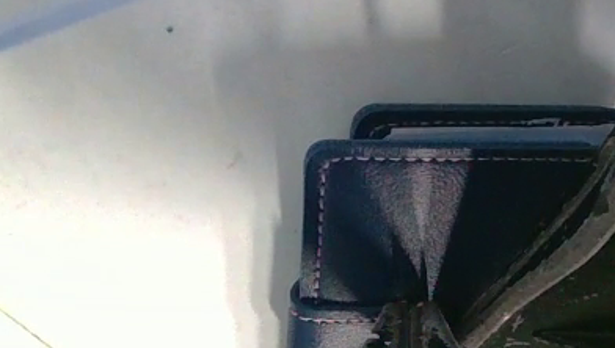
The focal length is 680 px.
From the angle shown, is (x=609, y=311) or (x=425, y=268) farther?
(x=425, y=268)

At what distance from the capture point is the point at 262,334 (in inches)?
6.39

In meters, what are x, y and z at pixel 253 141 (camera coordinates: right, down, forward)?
(-0.010, -0.006, 0.137)

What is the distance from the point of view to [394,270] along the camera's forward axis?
0.140 m

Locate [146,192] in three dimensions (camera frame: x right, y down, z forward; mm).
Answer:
(-31, 4, 139)

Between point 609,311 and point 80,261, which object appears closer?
point 609,311

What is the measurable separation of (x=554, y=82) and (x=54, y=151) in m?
0.100

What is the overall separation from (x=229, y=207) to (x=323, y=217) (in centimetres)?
2.1

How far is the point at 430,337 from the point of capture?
0.388ft

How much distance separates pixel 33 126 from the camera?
5.09 inches

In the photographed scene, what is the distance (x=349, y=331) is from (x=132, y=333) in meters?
0.048

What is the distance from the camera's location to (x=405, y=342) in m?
0.117

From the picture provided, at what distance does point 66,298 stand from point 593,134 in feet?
0.375

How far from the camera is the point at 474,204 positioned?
0.132m

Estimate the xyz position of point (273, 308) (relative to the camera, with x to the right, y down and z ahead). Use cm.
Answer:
(-0.7, 3.1, 15.9)

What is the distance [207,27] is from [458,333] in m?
0.078

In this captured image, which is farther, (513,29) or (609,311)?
(513,29)

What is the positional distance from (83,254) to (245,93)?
47 millimetres

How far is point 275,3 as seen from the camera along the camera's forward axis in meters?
0.125

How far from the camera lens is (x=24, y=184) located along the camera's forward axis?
13.4cm

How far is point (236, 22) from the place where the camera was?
12.6 cm
